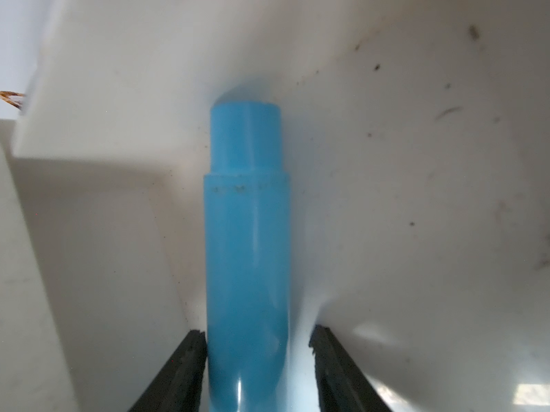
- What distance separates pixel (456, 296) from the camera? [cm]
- about 7.4 centimeters
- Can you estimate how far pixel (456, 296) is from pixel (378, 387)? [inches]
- about 1.7 inches
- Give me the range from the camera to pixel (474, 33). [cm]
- about 6.4 centimeters
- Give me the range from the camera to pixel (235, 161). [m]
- about 0.075 meters
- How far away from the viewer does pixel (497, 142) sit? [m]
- about 0.065 meters
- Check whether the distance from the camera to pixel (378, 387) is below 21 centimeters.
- yes
